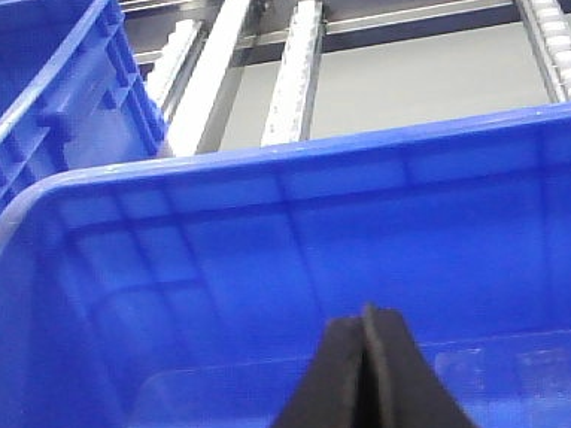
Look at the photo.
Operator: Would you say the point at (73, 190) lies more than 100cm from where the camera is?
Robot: No.
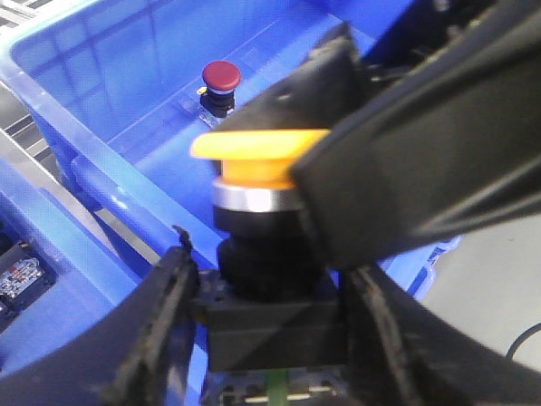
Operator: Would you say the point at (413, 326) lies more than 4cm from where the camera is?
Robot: Yes.
